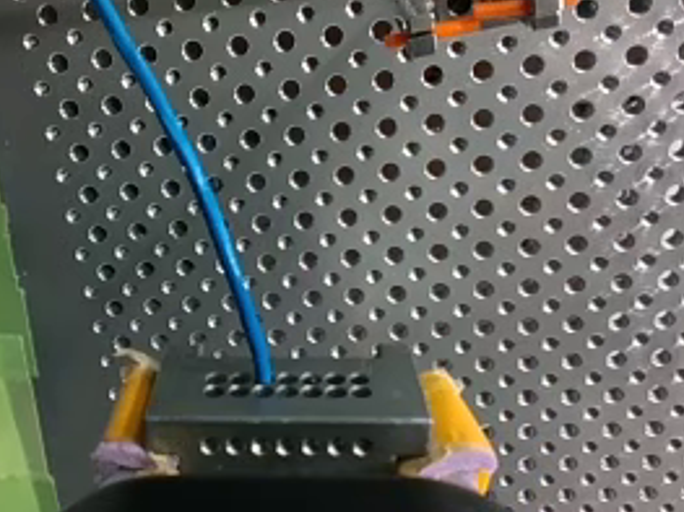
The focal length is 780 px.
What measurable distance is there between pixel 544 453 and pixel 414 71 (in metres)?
0.205

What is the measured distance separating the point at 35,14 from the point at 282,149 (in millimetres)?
120

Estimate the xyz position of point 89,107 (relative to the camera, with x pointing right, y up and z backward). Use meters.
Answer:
(-0.113, 0.066, -0.344)

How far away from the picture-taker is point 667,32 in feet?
1.073

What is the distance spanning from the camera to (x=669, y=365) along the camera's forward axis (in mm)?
383

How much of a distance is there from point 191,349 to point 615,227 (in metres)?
0.208

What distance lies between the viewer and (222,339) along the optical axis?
38.8 centimetres

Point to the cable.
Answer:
(180, 149)

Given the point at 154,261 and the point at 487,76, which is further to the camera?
the point at 154,261

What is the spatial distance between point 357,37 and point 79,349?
20.9 cm

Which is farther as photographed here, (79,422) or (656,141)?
(79,422)

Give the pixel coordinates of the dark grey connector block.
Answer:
(284, 419)

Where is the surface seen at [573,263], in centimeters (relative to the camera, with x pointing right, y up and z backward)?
(10.4, -0.4, -36.5)

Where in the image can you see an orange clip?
(479, 11)

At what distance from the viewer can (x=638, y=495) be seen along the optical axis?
0.413 m

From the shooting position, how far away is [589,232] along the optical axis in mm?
359

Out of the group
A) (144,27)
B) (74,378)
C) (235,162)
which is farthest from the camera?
(74,378)

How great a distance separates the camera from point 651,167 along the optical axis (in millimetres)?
347

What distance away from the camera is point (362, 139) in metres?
0.346

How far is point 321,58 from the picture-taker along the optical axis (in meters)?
0.333
